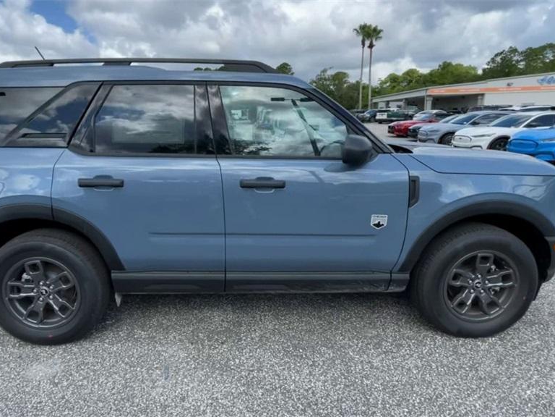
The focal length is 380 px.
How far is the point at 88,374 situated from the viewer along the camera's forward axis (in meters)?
2.26

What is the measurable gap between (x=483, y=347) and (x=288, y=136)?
1957mm

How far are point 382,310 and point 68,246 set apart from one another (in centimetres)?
240

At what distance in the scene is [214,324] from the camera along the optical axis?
283 cm

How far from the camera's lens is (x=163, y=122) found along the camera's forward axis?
2.50 m

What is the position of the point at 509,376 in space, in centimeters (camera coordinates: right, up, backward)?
(139, -102, -242)

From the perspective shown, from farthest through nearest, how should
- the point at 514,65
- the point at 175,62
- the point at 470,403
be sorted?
the point at 514,65 → the point at 175,62 → the point at 470,403

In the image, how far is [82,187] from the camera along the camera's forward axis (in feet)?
7.58

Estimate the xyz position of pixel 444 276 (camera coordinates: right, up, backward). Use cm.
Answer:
(113, -46, -269)

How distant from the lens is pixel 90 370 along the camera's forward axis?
230cm

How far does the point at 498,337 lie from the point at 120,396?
8.41ft

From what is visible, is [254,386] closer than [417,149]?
Yes

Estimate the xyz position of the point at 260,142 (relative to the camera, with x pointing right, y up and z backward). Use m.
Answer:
(-0.12, 0.45, -2.56)

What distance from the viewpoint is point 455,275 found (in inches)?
109

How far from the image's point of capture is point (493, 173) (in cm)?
264

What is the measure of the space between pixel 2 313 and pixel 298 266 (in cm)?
204

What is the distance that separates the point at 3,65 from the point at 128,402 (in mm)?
2442

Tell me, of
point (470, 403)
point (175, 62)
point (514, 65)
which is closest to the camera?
point (470, 403)

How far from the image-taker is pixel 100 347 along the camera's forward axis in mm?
2513

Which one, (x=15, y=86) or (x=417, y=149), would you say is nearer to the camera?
(x=15, y=86)

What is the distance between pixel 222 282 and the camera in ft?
8.39

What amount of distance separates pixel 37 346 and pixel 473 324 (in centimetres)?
304

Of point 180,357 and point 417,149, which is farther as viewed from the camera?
point 417,149
